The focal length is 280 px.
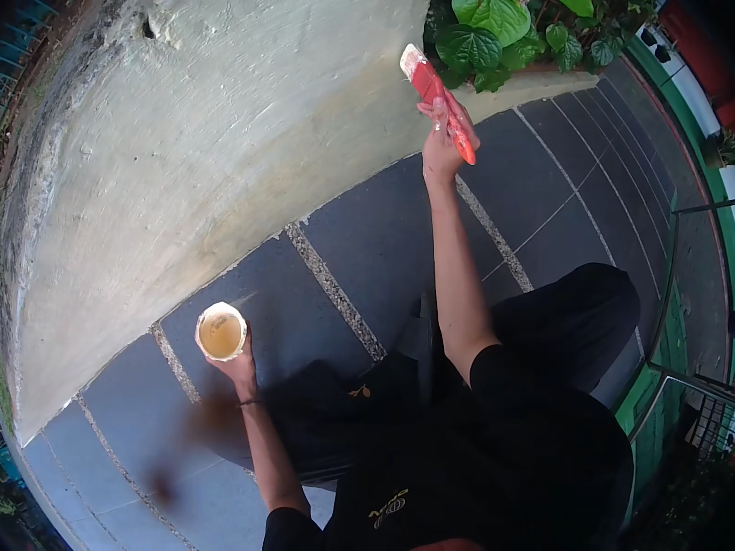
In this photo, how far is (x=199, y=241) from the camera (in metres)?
0.421

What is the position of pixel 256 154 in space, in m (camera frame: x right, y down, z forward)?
(-0.152, -0.168, 0.343)

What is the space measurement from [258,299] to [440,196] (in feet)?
1.444

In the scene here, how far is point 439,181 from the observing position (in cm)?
35.7

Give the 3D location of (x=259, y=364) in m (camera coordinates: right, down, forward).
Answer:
(-0.241, 0.202, 0.579)

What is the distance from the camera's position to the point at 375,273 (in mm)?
644

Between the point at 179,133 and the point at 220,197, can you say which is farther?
the point at 220,197

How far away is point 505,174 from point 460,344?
0.585 meters

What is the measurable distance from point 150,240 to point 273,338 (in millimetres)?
348

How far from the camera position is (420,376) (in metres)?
0.534

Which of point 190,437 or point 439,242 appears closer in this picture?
point 439,242

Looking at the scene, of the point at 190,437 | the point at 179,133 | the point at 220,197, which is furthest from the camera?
the point at 190,437

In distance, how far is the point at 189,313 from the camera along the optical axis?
565 millimetres

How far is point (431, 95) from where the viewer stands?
295 mm

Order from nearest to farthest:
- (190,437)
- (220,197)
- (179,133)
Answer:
(179,133), (220,197), (190,437)

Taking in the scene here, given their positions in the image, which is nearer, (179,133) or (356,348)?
(179,133)

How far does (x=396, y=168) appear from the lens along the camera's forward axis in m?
0.683

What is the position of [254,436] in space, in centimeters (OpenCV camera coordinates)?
(-19.0, 27.8, 40.0)

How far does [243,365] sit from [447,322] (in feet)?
1.091

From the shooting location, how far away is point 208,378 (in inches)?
21.82

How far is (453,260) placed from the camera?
14.94 inches

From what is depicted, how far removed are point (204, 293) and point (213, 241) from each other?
0.184 metres

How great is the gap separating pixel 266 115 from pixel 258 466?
0.538 metres
